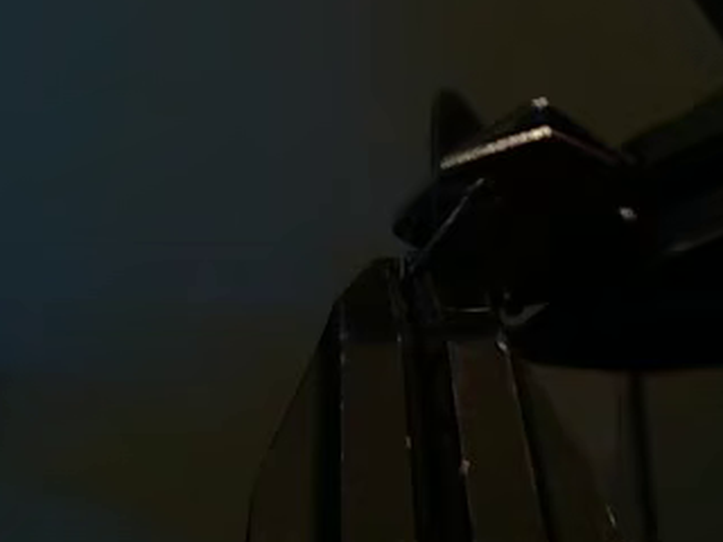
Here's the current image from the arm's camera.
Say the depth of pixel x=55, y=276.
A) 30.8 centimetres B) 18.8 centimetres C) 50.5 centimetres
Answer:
A)
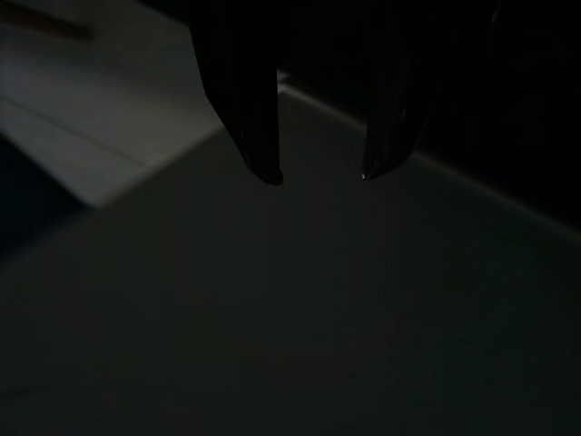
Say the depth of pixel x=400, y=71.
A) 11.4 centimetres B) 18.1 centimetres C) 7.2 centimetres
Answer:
C)
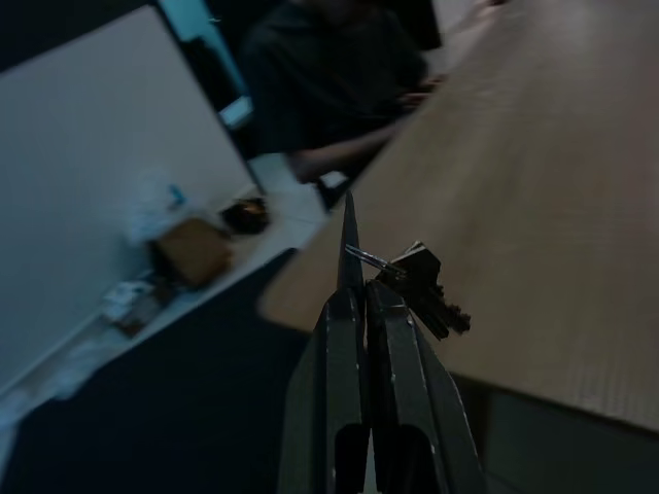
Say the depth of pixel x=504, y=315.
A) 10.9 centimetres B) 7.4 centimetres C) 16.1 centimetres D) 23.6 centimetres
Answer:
D)
